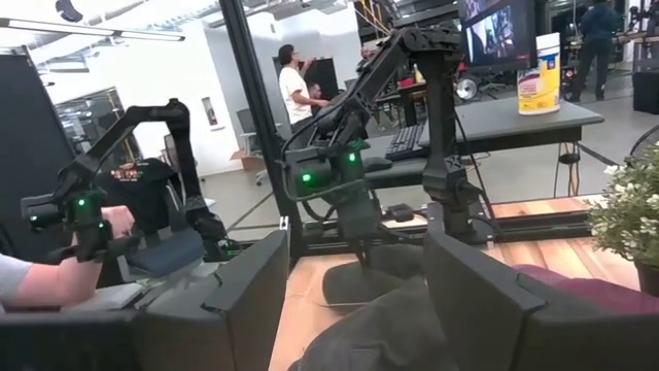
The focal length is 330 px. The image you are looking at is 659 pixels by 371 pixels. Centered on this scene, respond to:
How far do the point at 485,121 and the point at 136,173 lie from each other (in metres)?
2.197

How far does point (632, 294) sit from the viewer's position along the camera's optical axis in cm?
40.6

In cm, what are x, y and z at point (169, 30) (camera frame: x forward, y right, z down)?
(502.1, -237.7, -238.5)

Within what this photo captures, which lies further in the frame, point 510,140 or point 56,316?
point 510,140

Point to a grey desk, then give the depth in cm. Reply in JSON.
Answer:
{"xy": [515, 114], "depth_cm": 105.1}

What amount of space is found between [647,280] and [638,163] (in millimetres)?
151

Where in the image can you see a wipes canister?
(541, 72)

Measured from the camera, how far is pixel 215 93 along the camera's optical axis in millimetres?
5336

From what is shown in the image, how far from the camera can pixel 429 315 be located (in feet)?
1.303

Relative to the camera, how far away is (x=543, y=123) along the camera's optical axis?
2.987 feet

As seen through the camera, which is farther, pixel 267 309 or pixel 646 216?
pixel 646 216

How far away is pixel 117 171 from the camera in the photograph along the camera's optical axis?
7.300 feet

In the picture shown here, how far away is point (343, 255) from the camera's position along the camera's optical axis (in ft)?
2.504

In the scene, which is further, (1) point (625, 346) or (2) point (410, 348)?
(2) point (410, 348)

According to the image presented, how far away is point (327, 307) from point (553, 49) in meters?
0.945

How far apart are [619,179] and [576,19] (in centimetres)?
531.2

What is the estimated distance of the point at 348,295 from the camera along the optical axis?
22.85 inches

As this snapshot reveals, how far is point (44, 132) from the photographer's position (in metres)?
1.915

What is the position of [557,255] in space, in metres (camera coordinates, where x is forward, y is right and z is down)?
(0.589, 0.414, 0.121)
